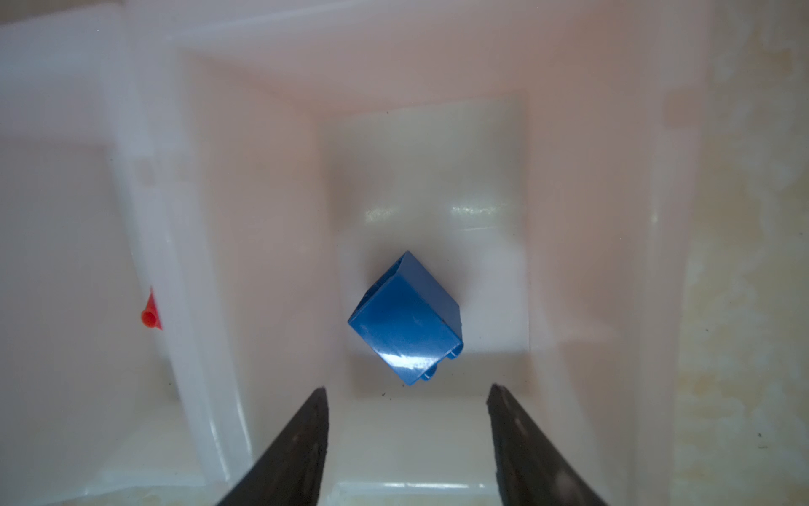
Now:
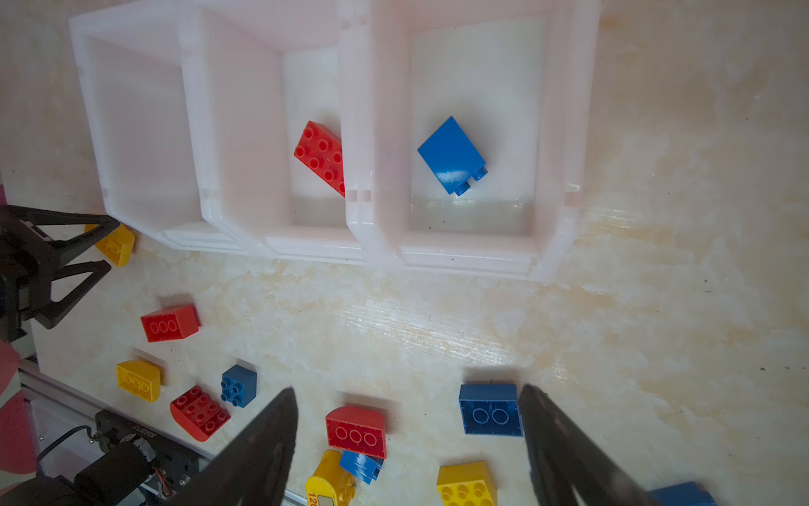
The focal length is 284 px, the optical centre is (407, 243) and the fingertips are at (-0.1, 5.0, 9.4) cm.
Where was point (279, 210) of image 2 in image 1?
[142, 395]
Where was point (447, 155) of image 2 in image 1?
[398, 328]
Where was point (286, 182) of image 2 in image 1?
[149, 347]
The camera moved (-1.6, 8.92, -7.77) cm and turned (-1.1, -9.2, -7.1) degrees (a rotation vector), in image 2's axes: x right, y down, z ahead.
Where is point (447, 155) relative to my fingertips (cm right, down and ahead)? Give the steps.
Same point in image 1: (398, 328)
Lens distortion: small
With the camera's turn undone = (398, 328) rotated by (1.1, 9.2, 7.1) degrees = (433, 324)
Shift in y = 324 - 155 = 169 px
Pixels from centre = 324 - 243 = 81 px
Depth = (focal length × move down - pixels from centre × move ahead) / shift = (284 × 8.92 - 81 × (-7.77)) / 169 = (2533.28 - (-629.37)) / 169 = 3162.65 / 169 = 18.7 cm
Right of the camera ≈ 2.6 cm
Down from the camera ≈ -5.4 cm
From the fingertips = (right, down, depth) - fingertips = (2.6, -5.4, 18.7) - (-0.1, 5.0, 9.4) = (2.7, -10.4, 9.3) cm
Is that point where the fingertips would close? no
